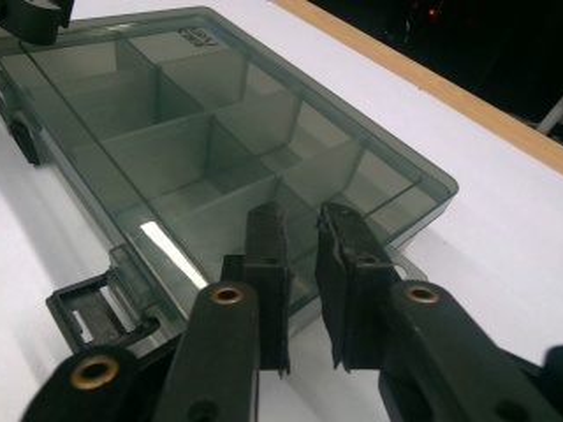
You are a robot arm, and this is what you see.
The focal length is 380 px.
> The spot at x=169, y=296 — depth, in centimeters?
about 10.5 cm
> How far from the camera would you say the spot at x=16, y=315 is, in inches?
about 5.4 in
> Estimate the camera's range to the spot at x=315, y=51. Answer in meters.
about 0.352 m
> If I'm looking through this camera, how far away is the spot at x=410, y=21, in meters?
about 1.690 m
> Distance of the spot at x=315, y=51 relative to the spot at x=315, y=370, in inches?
about 11.5 in
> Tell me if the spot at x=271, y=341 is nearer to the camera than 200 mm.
yep
